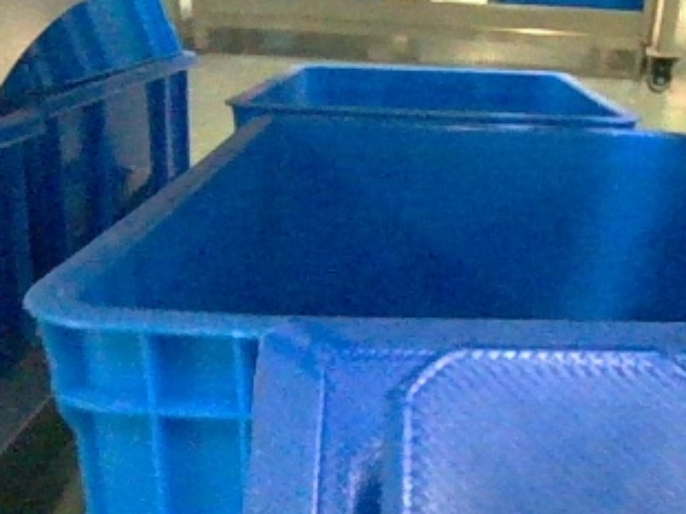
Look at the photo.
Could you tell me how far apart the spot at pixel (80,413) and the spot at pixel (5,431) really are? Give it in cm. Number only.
24.9
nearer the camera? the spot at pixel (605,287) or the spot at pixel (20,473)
spot at pixel (20,473)
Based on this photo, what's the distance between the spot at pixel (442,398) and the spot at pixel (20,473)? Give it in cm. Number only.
46.0
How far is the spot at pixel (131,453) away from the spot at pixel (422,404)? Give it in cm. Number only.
22.3
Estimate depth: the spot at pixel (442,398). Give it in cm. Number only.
6.2
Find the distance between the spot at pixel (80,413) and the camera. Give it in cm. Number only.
26.6
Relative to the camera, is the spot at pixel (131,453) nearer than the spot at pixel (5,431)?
Yes
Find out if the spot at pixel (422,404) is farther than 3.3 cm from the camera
Yes
